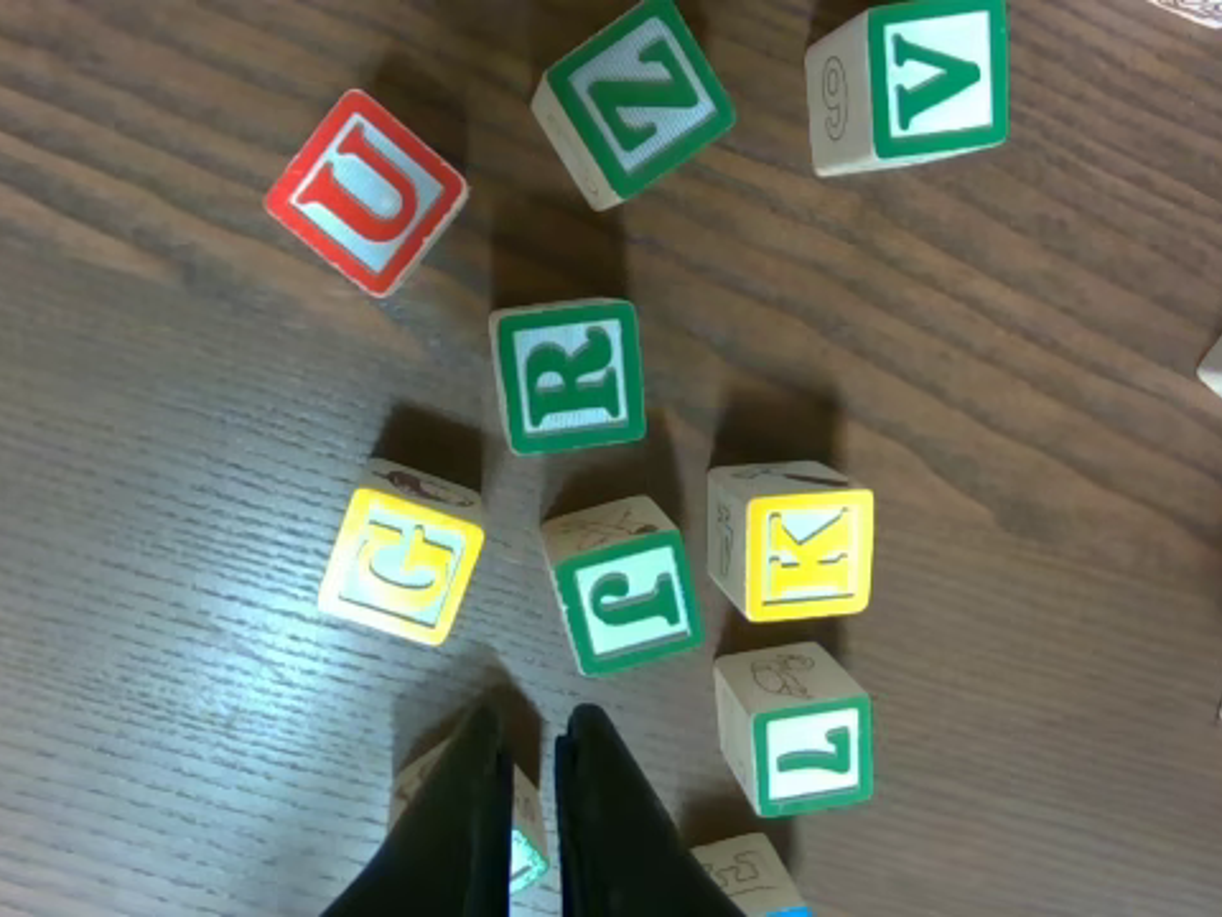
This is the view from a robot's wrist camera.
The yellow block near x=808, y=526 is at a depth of 187 mm.
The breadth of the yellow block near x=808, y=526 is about 30 mm.
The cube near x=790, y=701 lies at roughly 200 mm from the camera.
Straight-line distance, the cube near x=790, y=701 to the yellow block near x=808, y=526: 46 mm.
